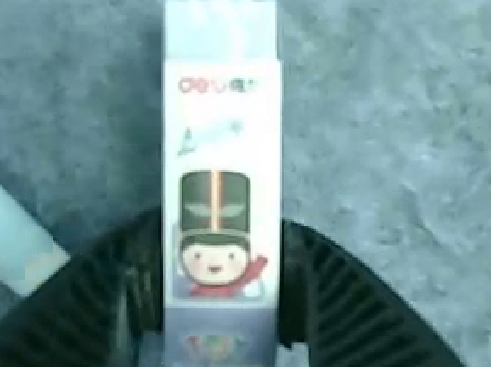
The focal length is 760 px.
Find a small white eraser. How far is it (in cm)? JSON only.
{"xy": [216, 128], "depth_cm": 11.2}
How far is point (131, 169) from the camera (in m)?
0.157
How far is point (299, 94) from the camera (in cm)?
15.3
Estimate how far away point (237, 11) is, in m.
0.115
